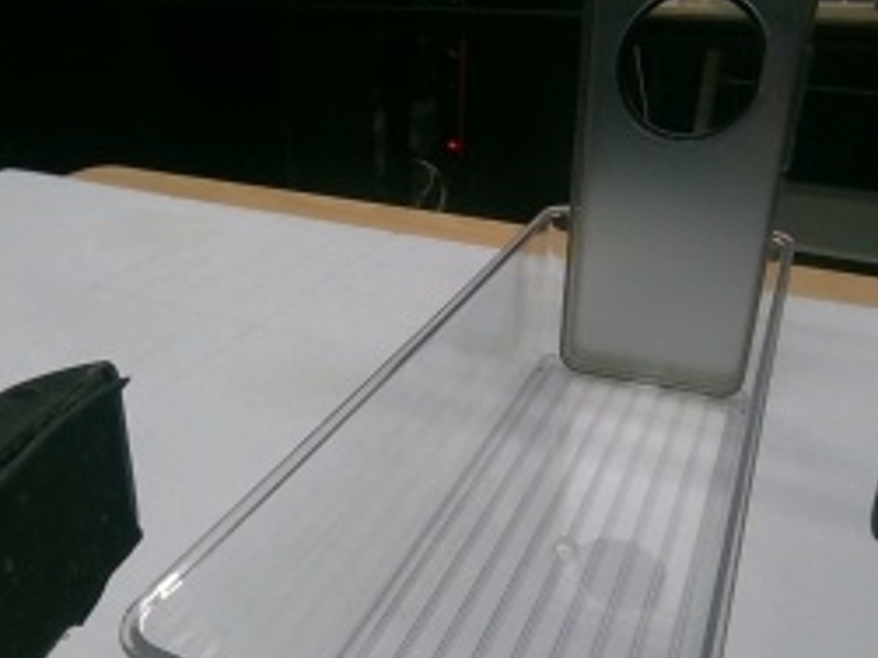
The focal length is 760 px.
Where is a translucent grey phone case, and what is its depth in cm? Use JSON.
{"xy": [673, 190], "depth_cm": 29.8}
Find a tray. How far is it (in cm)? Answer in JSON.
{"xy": [439, 621], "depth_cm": 22.6}
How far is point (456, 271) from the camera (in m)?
0.458
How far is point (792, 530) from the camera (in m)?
0.262
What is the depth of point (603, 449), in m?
0.298
